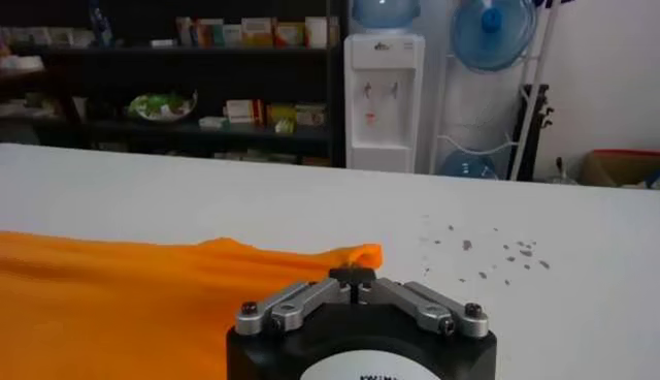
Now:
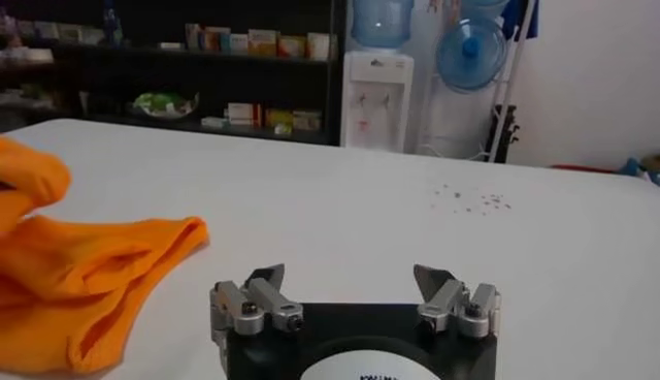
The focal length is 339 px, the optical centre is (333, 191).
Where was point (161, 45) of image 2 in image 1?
[153, 43]
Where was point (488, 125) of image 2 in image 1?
[515, 109]
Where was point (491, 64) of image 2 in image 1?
[517, 38]
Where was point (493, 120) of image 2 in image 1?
[521, 103]
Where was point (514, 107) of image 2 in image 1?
[546, 87]
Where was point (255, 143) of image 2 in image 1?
[210, 165]
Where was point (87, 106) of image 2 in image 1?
[85, 113]
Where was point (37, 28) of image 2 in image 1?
[30, 34]
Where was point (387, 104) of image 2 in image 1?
[396, 93]
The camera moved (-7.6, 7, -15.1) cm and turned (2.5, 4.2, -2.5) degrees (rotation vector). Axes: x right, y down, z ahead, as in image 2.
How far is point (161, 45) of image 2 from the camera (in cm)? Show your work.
In image 1: (153, 43)
Lens distortion: small
Corrected for the turn = (153, 43) rotated by (-2.5, -4.2, 2.5) degrees = (130, 46)
Parallax in x = 130 − 161 = -31 px
Pixels from centre = 130 − 333 = -203 px
Depth = (focal length × move right − pixels from centre × move ahead) ÷ parallax = (339 × (-7.6) − (-203) × (-15.1)) ÷ (-31) = (-2576.4 − 3065.3) ÷ (-31) = -5641.7 ÷ (-31) = 182.0 cm
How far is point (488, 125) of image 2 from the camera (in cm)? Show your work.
In image 1: (515, 109)
Lens distortion: small
Corrected for the turn = (515, 109) rotated by (-2.5, -4.2, 2.5) degrees = (486, 134)
Parallax in y = 134 − 125 = 9 px, too small to triangulate
Estimated depth ≈ 179.9 cm
